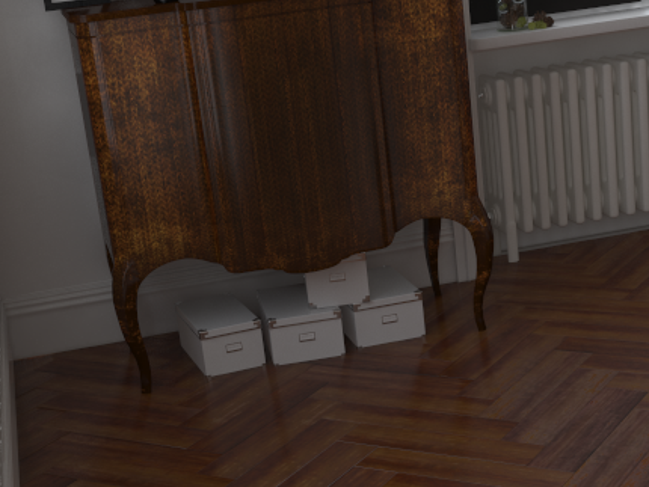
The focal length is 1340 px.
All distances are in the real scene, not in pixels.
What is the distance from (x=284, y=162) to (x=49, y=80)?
0.99 m

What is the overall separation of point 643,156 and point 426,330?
53.2 inches

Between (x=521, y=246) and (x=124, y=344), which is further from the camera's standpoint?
(x=521, y=246)

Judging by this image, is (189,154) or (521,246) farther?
(521,246)

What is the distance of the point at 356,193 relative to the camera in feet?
13.9

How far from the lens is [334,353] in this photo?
4442 millimetres

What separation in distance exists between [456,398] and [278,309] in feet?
2.64

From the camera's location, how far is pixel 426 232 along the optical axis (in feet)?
16.1

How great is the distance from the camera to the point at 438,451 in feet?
11.8

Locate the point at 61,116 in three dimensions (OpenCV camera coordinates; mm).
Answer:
(-908, -435, 4662)

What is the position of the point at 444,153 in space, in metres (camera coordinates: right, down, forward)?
(0.39, -0.29, 4.34)

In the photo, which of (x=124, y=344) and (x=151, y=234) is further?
(x=124, y=344)

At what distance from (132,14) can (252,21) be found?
357 millimetres

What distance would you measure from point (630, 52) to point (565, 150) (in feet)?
1.77

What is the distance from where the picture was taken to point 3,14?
179 inches

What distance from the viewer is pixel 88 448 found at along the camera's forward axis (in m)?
3.90

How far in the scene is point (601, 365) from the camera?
408 cm

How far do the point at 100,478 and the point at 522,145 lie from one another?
2313 millimetres

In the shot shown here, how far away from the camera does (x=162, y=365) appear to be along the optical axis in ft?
14.9

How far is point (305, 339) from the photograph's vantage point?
14.5 ft

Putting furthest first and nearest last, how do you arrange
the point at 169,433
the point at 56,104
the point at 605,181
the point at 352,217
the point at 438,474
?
1. the point at 605,181
2. the point at 56,104
3. the point at 352,217
4. the point at 169,433
5. the point at 438,474

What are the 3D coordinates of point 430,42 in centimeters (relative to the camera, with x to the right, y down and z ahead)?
(34, -63, 425)

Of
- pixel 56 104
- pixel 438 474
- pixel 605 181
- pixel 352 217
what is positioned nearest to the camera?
pixel 438 474
